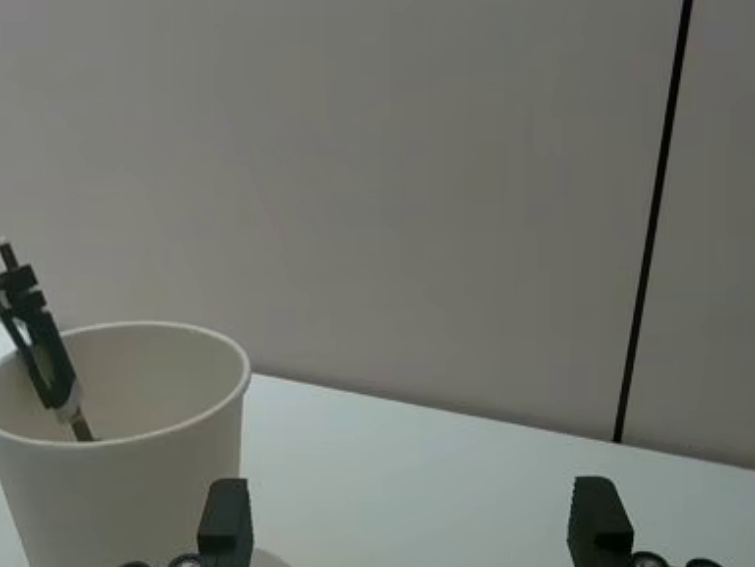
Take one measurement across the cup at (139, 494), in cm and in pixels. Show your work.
Real size ≈ 7.2 cm
Opposite edges: (22, 540), (238, 457)
Size in the image = √((238 − 22)² + (540 − 457)²) = 231 px
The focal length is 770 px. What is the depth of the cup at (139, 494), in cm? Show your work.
Depth = focal length × real size ÷ size in the image = 770 × 7.2 ÷ 231 = 24.0 cm
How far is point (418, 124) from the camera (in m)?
0.417
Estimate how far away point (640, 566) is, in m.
0.149
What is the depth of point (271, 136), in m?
0.450
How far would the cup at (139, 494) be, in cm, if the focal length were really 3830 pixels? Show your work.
Depth = focal length × real size ÷ size in the image = 3830 × 7.2 ÷ 231 = 119.4 cm
